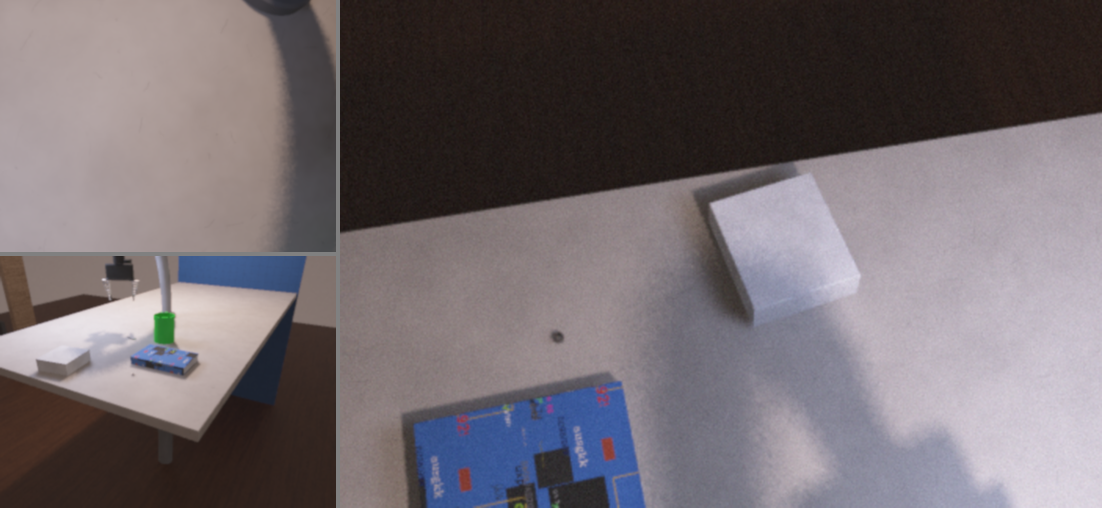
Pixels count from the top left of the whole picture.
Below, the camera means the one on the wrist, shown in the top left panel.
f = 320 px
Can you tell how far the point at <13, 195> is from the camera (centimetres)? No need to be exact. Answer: Approximately 23 centimetres.
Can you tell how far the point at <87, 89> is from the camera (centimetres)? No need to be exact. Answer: Approximately 24 centimetres.
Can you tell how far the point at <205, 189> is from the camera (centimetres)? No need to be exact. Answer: Approximately 25 centimetres.
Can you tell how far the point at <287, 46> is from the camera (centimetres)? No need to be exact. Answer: Approximately 27 centimetres.
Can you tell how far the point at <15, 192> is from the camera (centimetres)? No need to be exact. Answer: Approximately 23 centimetres.
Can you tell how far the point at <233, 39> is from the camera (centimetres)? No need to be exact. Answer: Approximately 27 centimetres.
